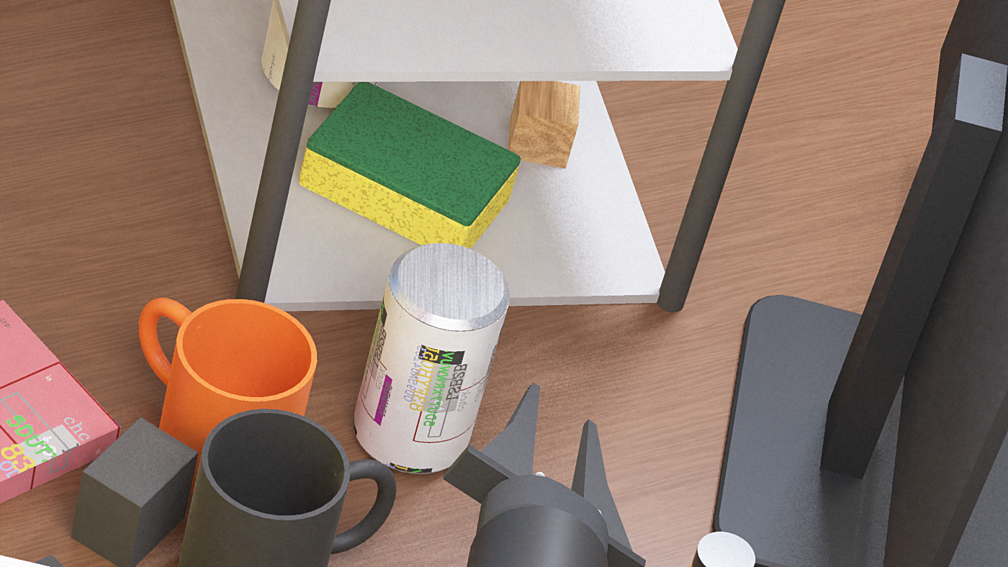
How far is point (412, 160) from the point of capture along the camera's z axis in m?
2.12

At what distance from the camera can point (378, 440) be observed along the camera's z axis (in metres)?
1.98

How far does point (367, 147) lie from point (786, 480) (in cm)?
31.6

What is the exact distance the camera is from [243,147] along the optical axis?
7.050 feet

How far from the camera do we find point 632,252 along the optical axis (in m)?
2.15

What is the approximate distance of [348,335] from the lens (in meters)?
2.06

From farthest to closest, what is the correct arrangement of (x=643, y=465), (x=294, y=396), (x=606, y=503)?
(x=643, y=465) > (x=294, y=396) > (x=606, y=503)

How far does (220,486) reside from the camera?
1.90 m

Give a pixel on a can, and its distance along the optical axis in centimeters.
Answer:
(430, 357), 192.9 centimeters

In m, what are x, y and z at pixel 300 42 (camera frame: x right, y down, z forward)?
(-0.108, -0.127, 1.911)

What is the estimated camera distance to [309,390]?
193.6 cm

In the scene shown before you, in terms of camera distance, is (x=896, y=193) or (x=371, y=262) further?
(x=896, y=193)

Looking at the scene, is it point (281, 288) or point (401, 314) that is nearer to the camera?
point (401, 314)

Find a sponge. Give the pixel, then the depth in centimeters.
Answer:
[408, 168], 211.1 centimeters

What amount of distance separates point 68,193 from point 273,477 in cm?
28.2

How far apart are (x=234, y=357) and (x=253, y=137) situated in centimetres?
21.8

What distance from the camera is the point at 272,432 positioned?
1882 millimetres

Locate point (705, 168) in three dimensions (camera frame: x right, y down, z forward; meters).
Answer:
(0.115, -0.066, 2.056)

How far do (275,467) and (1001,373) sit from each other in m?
0.42
